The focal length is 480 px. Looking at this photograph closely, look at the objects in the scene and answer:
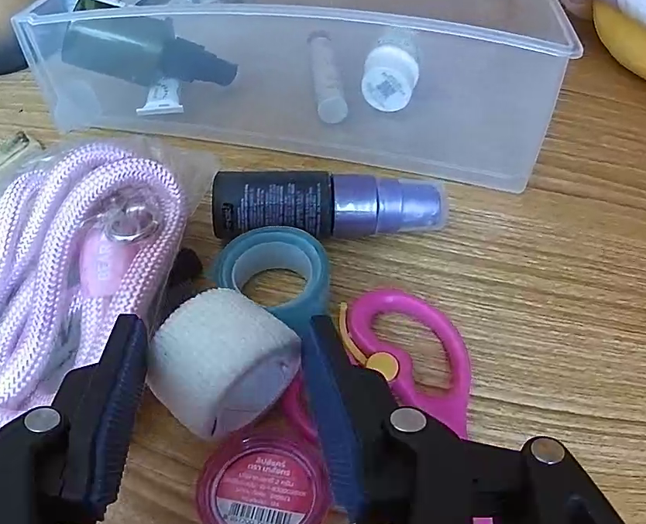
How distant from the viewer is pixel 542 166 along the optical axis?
0.706 ft

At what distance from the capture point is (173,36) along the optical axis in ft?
0.584

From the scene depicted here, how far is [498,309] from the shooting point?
0.167 m

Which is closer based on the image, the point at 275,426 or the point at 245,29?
the point at 275,426

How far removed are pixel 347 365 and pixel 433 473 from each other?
0.114 feet

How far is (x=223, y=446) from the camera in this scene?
0.126 metres

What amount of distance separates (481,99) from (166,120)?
0.494 ft

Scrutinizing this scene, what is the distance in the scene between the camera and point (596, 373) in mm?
148

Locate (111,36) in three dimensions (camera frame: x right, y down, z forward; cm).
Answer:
(-9.2, -10.2, 18.3)

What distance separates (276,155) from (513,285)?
0.401 feet

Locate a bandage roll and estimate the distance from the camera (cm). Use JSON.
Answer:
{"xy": [221, 368], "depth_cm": 11.0}

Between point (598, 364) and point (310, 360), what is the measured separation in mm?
111

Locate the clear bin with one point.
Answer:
[530, 156]

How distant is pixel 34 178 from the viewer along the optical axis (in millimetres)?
158

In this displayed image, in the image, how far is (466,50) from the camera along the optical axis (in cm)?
15.5

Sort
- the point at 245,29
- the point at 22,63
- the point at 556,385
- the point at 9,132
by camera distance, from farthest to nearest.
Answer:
the point at 22,63 → the point at 9,132 → the point at 245,29 → the point at 556,385

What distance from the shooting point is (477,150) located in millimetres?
191

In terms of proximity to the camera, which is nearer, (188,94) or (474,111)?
(474,111)

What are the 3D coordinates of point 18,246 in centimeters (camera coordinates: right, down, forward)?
(-10.7, -0.4, 14.5)
